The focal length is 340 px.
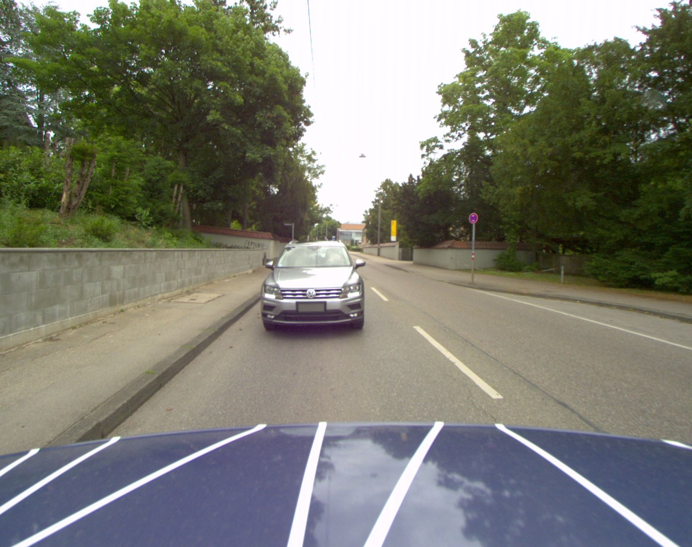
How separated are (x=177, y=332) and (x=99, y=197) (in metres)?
7.35

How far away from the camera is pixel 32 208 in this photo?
867cm

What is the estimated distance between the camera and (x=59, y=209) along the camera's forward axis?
341 inches

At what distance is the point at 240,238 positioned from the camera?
23437mm

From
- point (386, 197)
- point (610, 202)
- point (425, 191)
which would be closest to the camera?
point (610, 202)

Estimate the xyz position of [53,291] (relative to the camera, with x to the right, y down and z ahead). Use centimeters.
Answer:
(-424, 27, 472)

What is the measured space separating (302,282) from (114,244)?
19.1 feet

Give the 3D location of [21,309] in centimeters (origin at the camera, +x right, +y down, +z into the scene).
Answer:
(-420, 47, 420)

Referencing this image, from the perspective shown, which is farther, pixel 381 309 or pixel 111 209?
pixel 111 209

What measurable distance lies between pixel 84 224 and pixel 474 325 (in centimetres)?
985

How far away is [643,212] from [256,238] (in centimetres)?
2001

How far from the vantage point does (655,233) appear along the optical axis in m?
13.4

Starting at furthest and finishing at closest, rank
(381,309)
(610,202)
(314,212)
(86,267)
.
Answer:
(314,212) → (610,202) → (381,309) → (86,267)

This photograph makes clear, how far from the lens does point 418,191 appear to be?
24.7 metres

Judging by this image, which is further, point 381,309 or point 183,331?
point 381,309

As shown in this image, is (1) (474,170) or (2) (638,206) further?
(1) (474,170)

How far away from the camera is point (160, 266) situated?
793cm

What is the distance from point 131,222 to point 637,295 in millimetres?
18626

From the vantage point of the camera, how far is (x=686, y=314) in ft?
31.1

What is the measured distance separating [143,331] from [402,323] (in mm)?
4874

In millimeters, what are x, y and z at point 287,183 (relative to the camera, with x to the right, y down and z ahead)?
(-4819, -7269, 27097)

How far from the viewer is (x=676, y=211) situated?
503 inches

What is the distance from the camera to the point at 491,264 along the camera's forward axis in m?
24.3
